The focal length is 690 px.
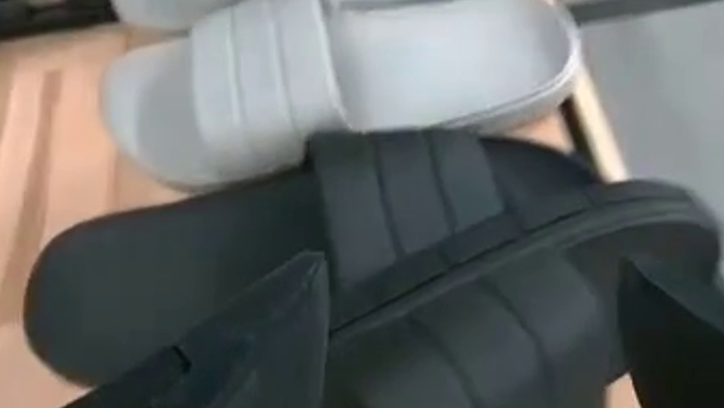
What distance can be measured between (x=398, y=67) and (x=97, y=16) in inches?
16.07

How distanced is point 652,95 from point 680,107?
69 mm

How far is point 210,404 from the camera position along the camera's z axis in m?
0.067

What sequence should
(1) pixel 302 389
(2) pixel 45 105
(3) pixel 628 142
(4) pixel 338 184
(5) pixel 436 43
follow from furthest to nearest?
1. (3) pixel 628 142
2. (2) pixel 45 105
3. (5) pixel 436 43
4. (4) pixel 338 184
5. (1) pixel 302 389

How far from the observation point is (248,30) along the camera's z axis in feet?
1.163

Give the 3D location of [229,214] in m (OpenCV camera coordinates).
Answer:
(-0.061, 0.004, 0.334)

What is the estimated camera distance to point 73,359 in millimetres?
318

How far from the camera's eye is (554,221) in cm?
23.3

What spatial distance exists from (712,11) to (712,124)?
352 millimetres

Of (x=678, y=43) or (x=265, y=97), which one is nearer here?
(x=265, y=97)

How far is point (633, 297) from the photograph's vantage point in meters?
0.097

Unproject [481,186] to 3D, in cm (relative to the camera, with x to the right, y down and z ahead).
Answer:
(5.1, -0.7, 29.2)

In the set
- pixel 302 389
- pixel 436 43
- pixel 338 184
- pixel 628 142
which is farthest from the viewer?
pixel 628 142

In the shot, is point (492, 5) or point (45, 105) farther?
point (45, 105)

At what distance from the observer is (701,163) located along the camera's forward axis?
1453 mm

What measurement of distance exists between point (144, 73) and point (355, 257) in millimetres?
184

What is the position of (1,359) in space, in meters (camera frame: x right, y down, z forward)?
(-0.247, 0.107, 0.509)

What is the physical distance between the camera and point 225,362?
7.5 centimetres

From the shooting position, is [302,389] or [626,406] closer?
[302,389]

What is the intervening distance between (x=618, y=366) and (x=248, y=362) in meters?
0.206

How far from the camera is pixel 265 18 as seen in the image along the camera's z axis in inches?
13.98

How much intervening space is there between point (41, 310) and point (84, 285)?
2.1 cm

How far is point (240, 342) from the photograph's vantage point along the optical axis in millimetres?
79
